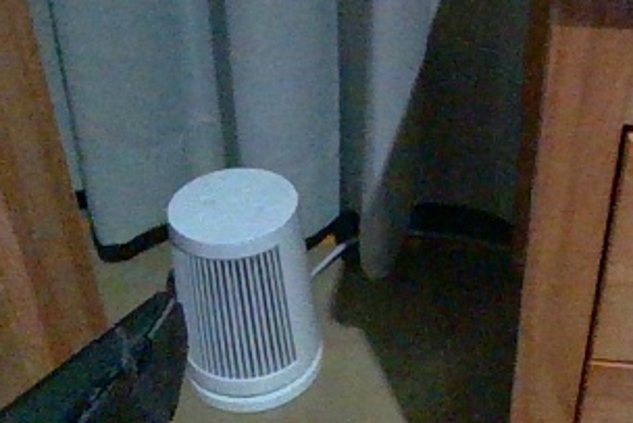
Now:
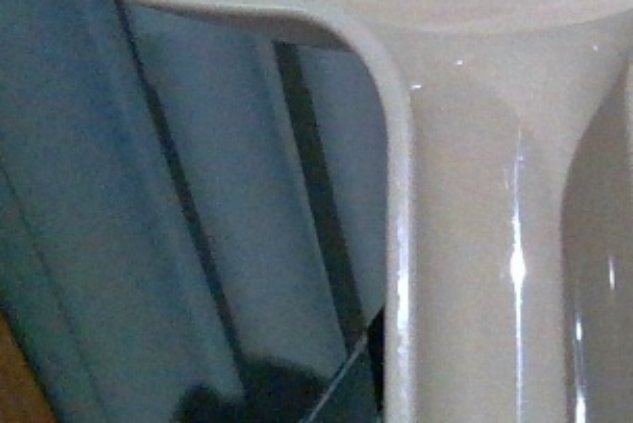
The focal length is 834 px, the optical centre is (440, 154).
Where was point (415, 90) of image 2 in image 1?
moved
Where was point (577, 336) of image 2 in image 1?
moved
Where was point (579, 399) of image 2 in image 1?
moved
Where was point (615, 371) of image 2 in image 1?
moved
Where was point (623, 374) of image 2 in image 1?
moved
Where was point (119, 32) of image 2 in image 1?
out of view
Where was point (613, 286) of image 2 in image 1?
moved
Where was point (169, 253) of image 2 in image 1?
out of view
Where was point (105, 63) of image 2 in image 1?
out of view
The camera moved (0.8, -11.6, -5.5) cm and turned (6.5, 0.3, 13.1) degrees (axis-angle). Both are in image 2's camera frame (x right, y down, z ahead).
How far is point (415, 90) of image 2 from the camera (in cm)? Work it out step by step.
Same point in image 1: it moved, so can't triangulate
Estimated depth ≈ 9.2 cm
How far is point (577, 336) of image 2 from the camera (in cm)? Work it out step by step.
Same point in image 1: it moved, so can't triangulate
Estimated depth ≈ 8.7 cm
